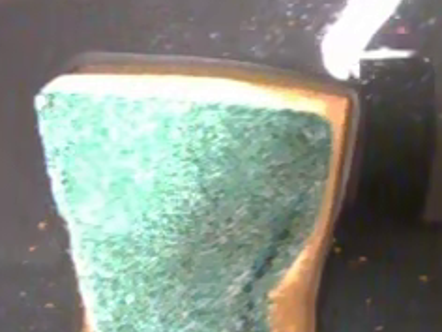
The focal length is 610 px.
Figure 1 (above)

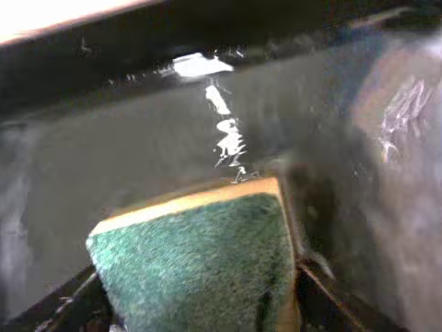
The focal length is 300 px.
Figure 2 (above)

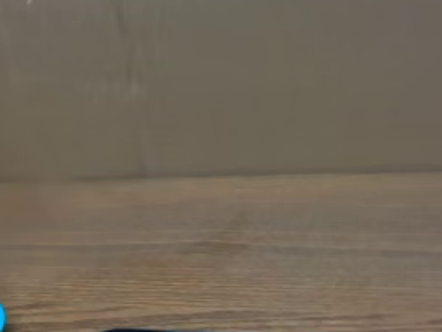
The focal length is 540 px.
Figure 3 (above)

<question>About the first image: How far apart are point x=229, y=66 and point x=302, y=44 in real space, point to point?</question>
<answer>About 0.016 m</answer>
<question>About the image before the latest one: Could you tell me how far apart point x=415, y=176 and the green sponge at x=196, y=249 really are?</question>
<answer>About 0.074 m</answer>
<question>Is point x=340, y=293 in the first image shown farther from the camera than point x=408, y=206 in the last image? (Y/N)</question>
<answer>N</answer>
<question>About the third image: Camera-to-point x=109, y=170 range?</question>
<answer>About 0.658 m</answer>
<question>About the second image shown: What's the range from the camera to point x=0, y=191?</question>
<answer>About 0.111 m</answer>
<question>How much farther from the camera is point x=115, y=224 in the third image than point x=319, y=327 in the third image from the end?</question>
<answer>0.413 m</answer>
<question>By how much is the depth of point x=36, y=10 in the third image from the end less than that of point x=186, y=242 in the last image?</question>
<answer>0.362 m</answer>
